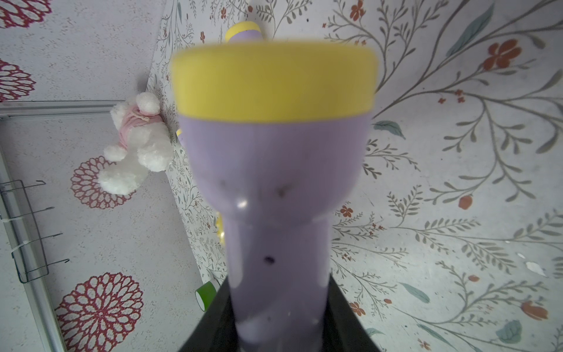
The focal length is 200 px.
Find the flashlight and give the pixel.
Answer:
(274, 170)

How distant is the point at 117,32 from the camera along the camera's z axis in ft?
1.558

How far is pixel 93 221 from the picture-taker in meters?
0.620

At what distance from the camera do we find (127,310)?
2.050 ft

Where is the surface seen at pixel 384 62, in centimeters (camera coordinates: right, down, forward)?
(9.0, -8.7, 16.8)

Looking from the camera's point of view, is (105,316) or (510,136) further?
(105,316)

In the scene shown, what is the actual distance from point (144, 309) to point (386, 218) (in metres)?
0.812

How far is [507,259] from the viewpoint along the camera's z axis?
144 mm

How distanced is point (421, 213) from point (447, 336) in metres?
0.113

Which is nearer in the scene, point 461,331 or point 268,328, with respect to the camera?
point 268,328

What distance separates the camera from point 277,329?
7.1 centimetres

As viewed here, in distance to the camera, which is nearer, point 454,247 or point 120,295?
point 454,247

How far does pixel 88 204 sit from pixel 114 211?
0.222ft

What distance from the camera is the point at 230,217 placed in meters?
0.062

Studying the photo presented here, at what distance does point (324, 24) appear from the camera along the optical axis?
0.639ft

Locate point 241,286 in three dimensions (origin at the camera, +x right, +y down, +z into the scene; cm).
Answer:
(-1.3, 3.7, 6.9)

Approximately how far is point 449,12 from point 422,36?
0.055 ft

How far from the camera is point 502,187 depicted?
0.449 feet
